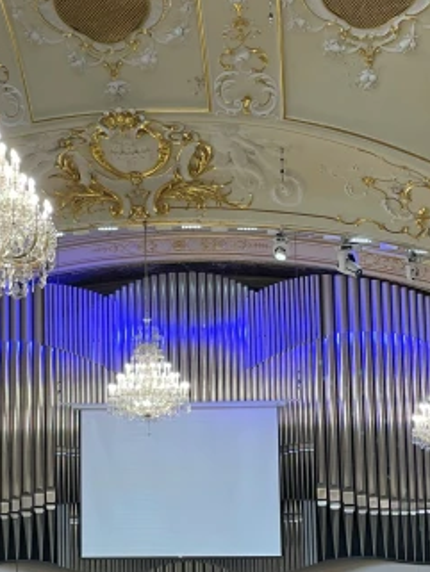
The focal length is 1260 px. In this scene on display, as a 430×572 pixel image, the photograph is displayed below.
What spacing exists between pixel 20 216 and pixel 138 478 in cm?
1376

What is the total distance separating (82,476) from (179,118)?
31.2 feet

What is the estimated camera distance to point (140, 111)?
11.9 metres

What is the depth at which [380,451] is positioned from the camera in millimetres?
20192

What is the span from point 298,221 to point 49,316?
8167mm

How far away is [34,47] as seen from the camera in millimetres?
10906

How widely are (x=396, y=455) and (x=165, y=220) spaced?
8.34 meters

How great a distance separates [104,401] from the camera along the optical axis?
20323 mm

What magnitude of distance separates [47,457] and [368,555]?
17.7 ft

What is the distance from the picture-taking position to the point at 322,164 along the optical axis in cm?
1256

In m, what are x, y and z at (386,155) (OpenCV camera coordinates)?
(1.61, -1.23, 11.91)

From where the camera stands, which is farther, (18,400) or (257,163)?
(18,400)

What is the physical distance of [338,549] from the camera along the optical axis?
20254mm

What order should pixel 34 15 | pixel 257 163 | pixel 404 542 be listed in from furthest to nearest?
pixel 404 542
pixel 257 163
pixel 34 15

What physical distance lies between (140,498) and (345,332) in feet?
13.9

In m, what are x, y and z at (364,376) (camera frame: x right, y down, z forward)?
(2.40, 1.46, 20.31)

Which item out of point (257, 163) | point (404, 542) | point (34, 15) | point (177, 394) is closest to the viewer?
point (34, 15)

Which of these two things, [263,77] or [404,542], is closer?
[263,77]

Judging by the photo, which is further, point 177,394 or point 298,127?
point 177,394

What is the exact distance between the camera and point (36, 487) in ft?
66.6

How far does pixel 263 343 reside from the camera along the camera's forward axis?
20.7 metres

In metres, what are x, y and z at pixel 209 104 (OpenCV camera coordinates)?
(-0.05, -1.69, 11.72)

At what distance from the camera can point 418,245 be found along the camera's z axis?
13391 mm
